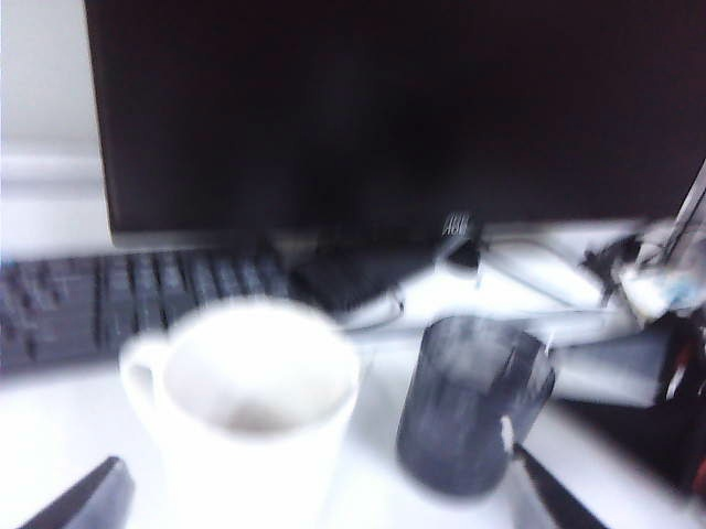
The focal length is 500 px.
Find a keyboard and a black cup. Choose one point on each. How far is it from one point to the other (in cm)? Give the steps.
Keyboard: pixel (74, 309), depth ~ 37.0 cm
Black cup: pixel (503, 369), depth ~ 30.2 cm
Difference in the image plane ~ 29.8 cm
Depth difference = 37.0 - 30.2 = 6.8 cm
Total distance = sqrt(difference in the image plane**2 + depth difference**2) = sqrt(29.8**2 + 6.8**2) = 30.6 cm
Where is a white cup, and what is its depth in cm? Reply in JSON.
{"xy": [244, 393], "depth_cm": 26.3}
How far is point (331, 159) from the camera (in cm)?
36.6
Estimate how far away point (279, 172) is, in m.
0.359
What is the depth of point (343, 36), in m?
0.319
